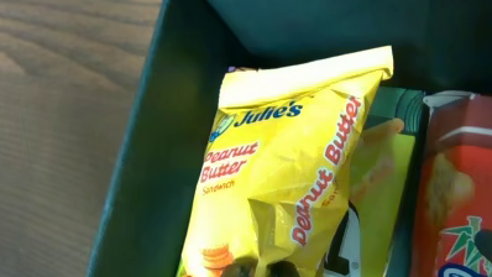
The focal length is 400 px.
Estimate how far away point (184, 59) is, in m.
0.137
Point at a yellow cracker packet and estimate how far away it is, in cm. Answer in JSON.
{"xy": [270, 208], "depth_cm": 9.6}
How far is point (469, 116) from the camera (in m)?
0.120
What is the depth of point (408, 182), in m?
0.141
